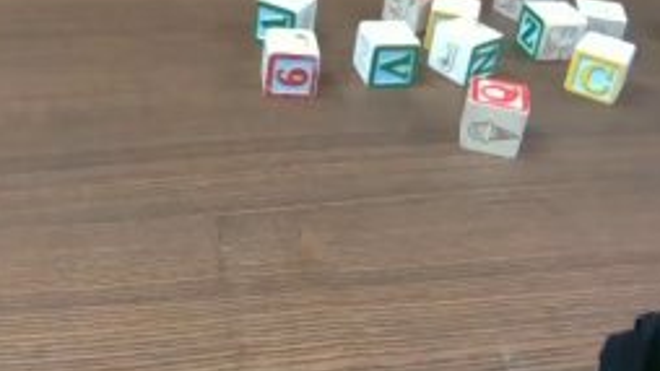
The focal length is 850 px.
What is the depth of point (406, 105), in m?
0.488
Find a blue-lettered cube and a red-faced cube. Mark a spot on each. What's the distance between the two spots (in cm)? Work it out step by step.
Blue-lettered cube: pixel (463, 55), depth: about 51.1 cm
Red-faced cube: pixel (289, 68), depth: about 48.3 cm
Offset across the image: about 10.8 cm
Depth offset = 51.1 - 48.3 = 2.8 cm
Distance = sqrt(offset across the image^2 + depth offset^2) = sqrt(10.8^2 + 2.8^2) = 11.2 cm
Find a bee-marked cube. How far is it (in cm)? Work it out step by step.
Pixel: (497, 99)
Edges: (488, 151), (501, 82)
Size in the image = sqrt((501 - 488)^2 + (151 - 82)^2) = 70 px
Actual size: about 3.7 cm
Distance from the camera = focal length * actual size / size in the image = 850 * 3.7 / 70 = 44.9 cm
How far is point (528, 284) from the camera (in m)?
0.364
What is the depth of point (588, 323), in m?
0.346
